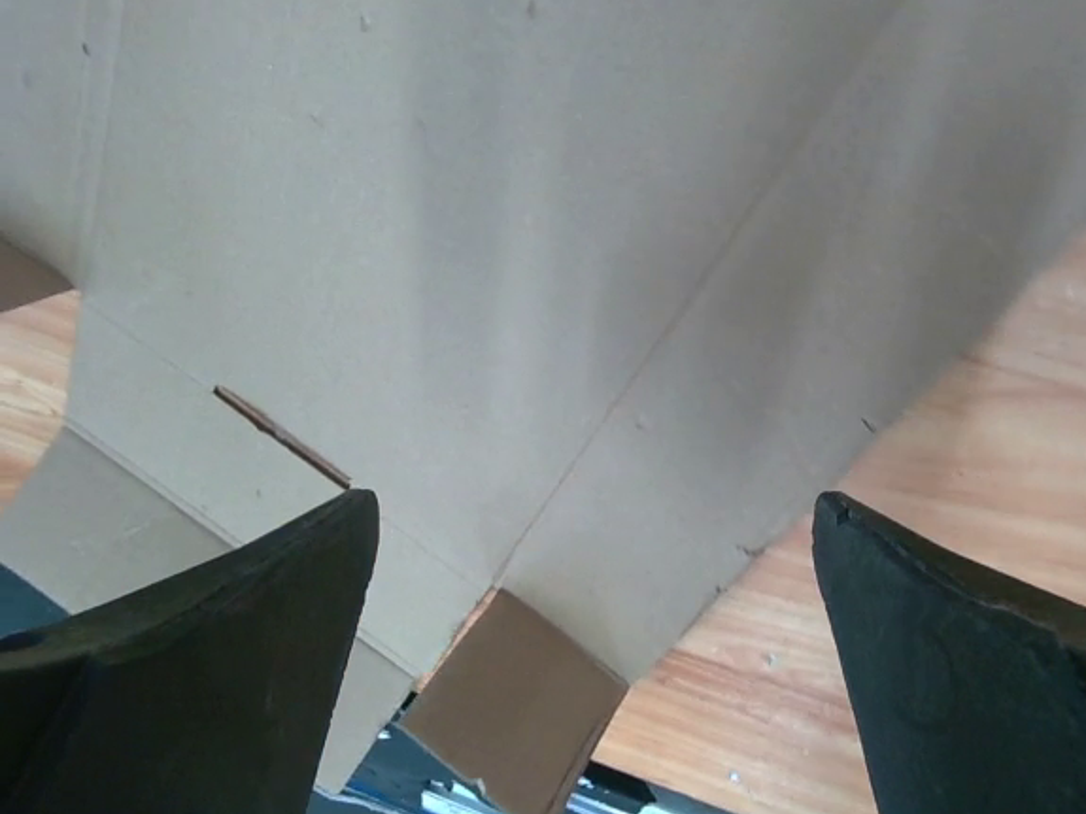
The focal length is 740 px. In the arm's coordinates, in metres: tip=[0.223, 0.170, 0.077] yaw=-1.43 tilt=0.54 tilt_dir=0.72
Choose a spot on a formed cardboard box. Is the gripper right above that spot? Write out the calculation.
Formed cardboard box: pixel (580, 254)
Where the gripper would land: (647, 389)
Offset right in the image ≈ -0.019 m
Offset up in the image ≈ 0.037 m
Image right, in the arm's axes = (cos(yaw), sin(yaw)) = (cos(-1.43), sin(-1.43)) = (0.140, -0.990)
Image up, in the arm's axes = (-sin(yaw), cos(yaw)) = (0.990, 0.140)
Move = offset right × image right + offset up × image up = -0.019 × (0.140, -0.990) + 0.037 × (0.990, 0.140) = (0.034, 0.024) m
Target = tip + move = (0.223, 0.170) + (0.034, 0.024) = (0.257, 0.194) m
Length of the move = √(0.034² + 0.024²) = 0.042 m
Lined up (within 0.02 m)? 0.042 ≥ 0.02, so no
